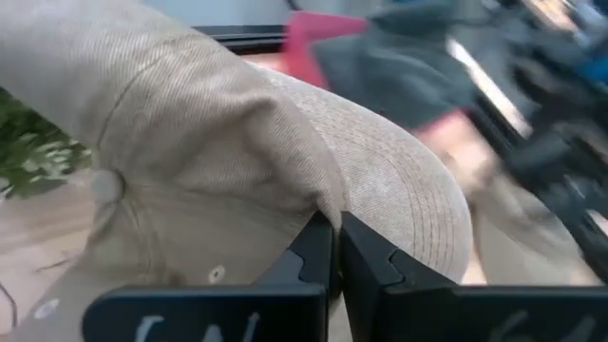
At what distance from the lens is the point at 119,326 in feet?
0.117

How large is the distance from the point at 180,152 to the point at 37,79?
0.181 feet

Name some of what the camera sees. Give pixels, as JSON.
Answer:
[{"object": "brim", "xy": [399, 190]}]

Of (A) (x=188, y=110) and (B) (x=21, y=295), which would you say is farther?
(B) (x=21, y=295)

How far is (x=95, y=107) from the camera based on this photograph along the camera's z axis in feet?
0.346

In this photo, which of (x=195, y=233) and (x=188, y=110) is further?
(x=195, y=233)

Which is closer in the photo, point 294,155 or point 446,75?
point 294,155

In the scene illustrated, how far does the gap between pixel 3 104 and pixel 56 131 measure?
0.91 inches

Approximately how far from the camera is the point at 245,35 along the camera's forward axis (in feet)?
1.460

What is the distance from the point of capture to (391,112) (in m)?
0.366

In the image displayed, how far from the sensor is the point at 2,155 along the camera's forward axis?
14.2 centimetres

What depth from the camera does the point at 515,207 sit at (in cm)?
41.3

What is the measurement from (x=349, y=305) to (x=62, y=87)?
0.120 meters

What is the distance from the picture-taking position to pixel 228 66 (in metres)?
0.112

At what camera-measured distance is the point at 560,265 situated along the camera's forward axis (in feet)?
1.300

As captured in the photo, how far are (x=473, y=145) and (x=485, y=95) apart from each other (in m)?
0.151

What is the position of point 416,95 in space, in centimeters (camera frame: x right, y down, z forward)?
(12.6, -9.0, 35.1)

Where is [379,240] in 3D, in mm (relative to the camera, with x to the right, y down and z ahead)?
(19, 17, 80)
